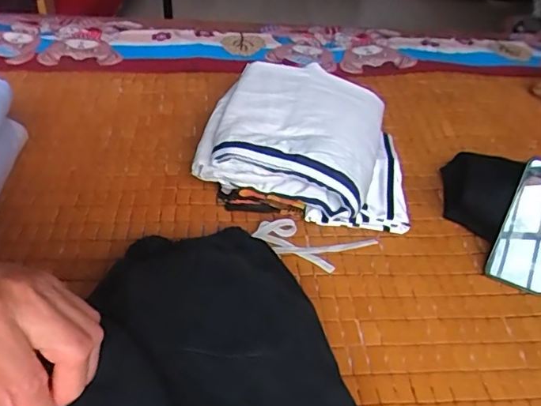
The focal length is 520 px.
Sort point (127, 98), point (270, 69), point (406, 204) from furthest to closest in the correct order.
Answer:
1. point (127, 98)
2. point (270, 69)
3. point (406, 204)

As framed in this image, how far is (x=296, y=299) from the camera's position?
1.691 ft

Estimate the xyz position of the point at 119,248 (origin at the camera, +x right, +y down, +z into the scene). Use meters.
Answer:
(-0.197, 0.059, 0.676)

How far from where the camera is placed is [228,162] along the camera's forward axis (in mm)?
690

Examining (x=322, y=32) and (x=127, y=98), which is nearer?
(x=127, y=98)

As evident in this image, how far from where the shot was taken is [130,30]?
3.823 feet

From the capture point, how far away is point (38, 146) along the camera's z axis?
84.6cm

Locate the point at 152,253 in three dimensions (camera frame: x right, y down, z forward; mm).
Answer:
(-132, 56, 579)

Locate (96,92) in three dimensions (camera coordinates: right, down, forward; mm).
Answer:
(-323, -205, 962)

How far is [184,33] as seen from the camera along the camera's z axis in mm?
1180

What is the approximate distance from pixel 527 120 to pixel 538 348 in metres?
0.452

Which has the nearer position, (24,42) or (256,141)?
(256,141)

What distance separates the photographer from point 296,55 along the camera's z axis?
1.108 meters

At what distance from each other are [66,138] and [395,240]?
558 millimetres

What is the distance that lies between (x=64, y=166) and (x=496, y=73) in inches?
33.93

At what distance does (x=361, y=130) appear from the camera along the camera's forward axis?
751 mm

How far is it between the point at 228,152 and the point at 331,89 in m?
0.241

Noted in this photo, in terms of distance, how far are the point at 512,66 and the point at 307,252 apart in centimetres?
73.2

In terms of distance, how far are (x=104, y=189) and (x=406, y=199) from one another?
0.452 m

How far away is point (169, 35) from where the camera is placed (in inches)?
45.89

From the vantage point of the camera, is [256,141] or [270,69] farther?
[270,69]

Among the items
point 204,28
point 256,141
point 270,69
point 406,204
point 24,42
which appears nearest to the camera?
point 256,141

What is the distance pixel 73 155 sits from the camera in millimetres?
837
